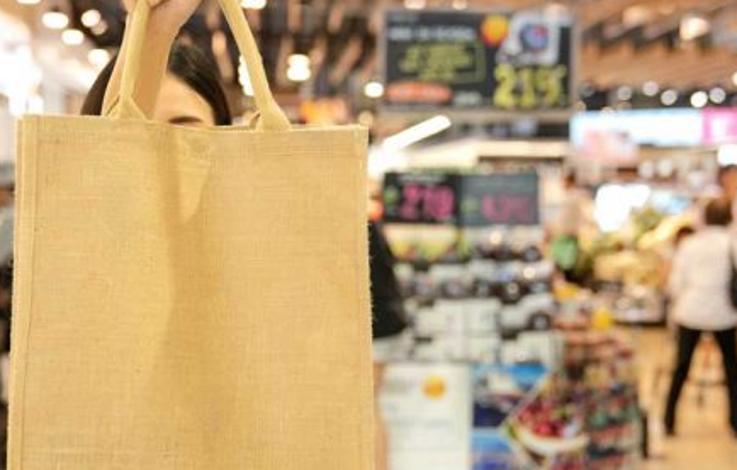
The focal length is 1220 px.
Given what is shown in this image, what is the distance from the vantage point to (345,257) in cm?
119

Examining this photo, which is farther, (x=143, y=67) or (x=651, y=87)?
(x=651, y=87)

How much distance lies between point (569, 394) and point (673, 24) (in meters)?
15.1

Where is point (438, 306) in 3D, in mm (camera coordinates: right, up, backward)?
(386, -391, -6650)

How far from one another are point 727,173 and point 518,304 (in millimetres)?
3520

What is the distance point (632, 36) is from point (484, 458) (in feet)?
52.9

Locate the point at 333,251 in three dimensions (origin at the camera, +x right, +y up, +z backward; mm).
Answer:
(-34, -17, -1187)

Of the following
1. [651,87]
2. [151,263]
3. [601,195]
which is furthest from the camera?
[651,87]

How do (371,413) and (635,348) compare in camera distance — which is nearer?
(371,413)

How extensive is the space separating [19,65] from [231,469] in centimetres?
1735

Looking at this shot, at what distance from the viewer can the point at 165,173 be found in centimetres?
118

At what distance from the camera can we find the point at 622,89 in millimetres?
31542

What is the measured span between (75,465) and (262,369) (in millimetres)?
198

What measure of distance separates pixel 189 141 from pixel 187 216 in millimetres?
72

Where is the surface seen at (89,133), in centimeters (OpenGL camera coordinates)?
(-27, 10, -117)

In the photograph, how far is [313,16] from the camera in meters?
22.3

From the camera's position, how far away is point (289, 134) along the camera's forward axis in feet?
3.87

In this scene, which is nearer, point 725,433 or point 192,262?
point 192,262

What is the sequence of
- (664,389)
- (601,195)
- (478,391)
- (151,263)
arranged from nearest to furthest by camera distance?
(151,263) → (478,391) → (664,389) → (601,195)

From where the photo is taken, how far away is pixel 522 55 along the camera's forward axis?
9055 mm

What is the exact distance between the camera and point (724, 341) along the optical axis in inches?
320

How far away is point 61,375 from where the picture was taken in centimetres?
116

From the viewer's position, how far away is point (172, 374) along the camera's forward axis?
1.18 meters
